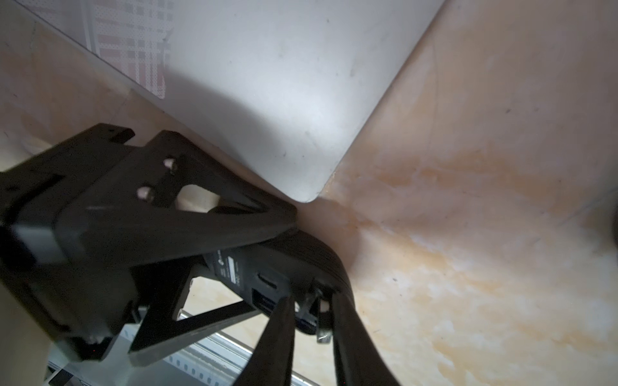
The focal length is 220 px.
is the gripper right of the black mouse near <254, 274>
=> Yes
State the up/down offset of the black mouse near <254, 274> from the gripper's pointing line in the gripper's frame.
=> Up by 0.2 centimeters
